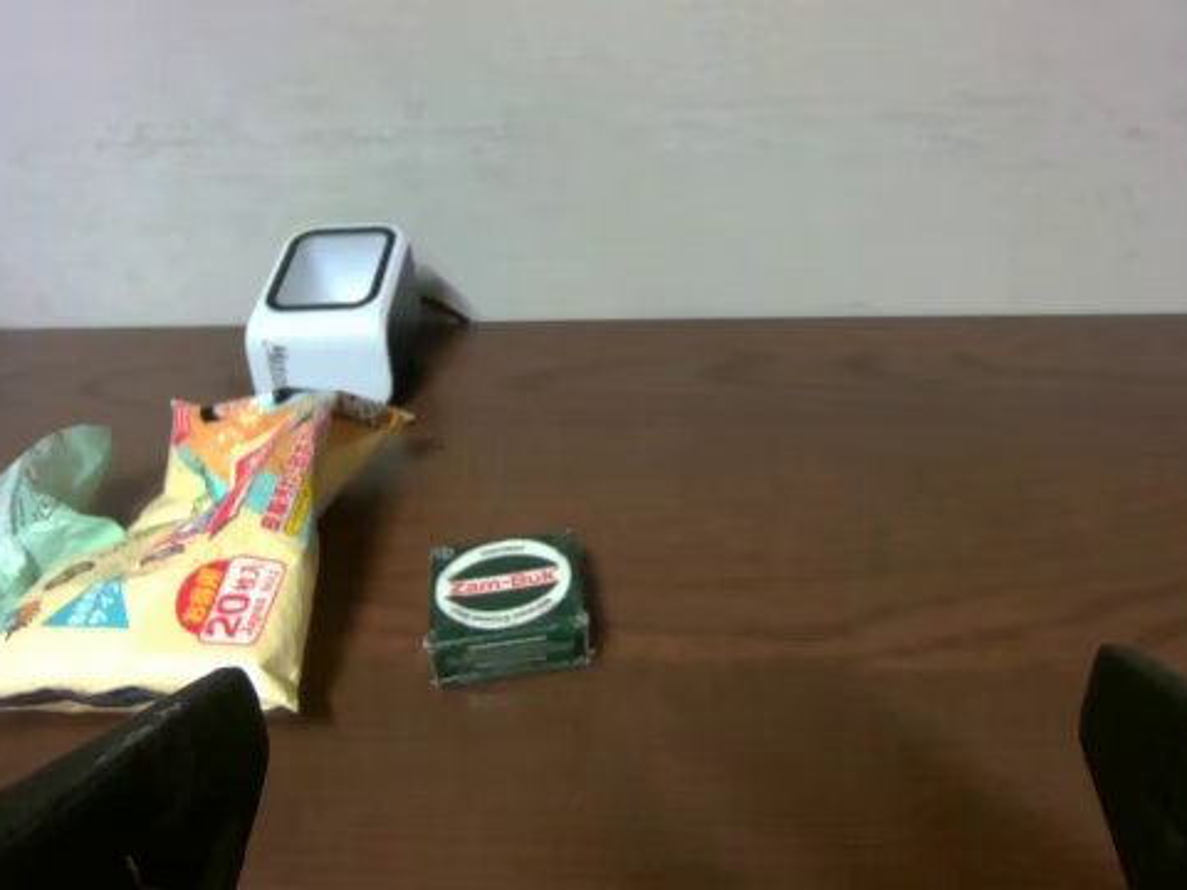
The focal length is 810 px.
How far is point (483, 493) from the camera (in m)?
0.428
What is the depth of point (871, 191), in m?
0.554
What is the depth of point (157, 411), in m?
0.522
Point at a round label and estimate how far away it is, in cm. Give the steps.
Location: (503, 584)
Endpoints: (436, 584), (570, 584)
Size in pixels = 570 - 436 = 134 px
True size ≈ 5.6 cm
Depth = focal length · true size / size in pixels = 810 · 5.6 / 134 = 33.9 cm
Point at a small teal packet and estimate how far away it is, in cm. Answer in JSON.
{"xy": [30, 530], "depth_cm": 34.5}
